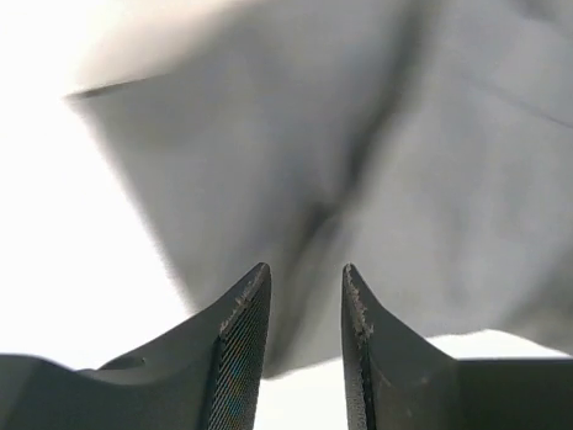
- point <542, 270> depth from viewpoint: 31.2 centimeters.
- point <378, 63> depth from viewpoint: 21.6 centimeters.
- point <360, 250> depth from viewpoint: 23.5 centimeters.
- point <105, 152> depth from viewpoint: 19.9 centimeters.
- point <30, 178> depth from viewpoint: 19.1 centimeters.
